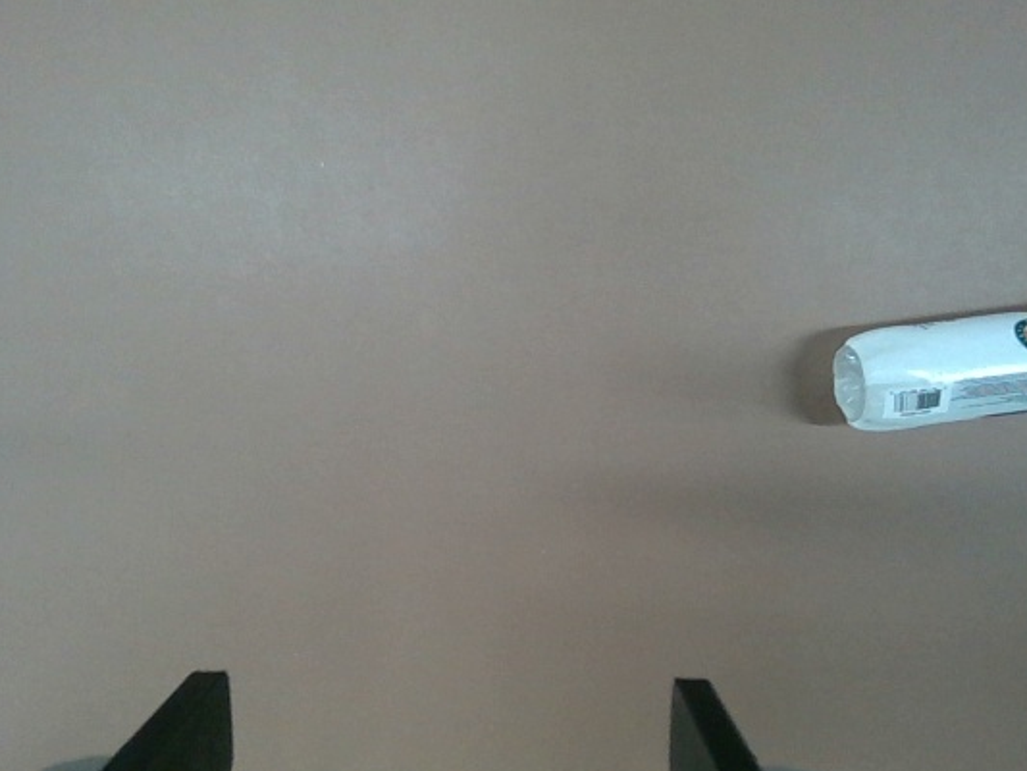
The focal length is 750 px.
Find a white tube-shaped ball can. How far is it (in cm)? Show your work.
Pixel: (975, 369)
Endpoints: (967, 316), (980, 418)
Apparent span = sqrt((980 - 967)^2 + (418 - 316)^2) = 103 px
True span ≈ 7.2 cm
Depth = focal length * true span / apparent span = 750 * 7.2 / 103 = 52.4 cm
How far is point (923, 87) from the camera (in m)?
0.535
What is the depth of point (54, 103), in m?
0.560
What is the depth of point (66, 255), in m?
0.585
